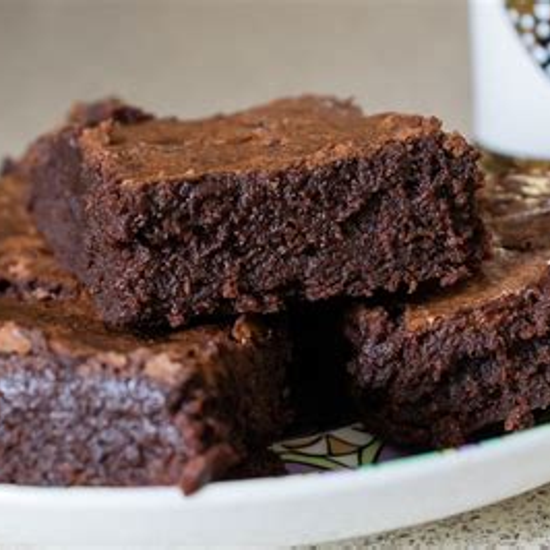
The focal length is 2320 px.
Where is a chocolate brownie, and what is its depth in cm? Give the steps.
Position in the image: (257, 209)
Edge pixels: (38, 218), (472, 201)
Size in pixels = sqrt((472 - 38)^2 + (218 - 201)^2) = 434 px
True size: about 6.8 cm
Depth = focal length * true size / size in pixels = 2320 * 6.8 / 434 = 36.4 cm
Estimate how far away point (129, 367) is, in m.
0.320
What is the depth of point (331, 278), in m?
0.364
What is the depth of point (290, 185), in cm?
35.9
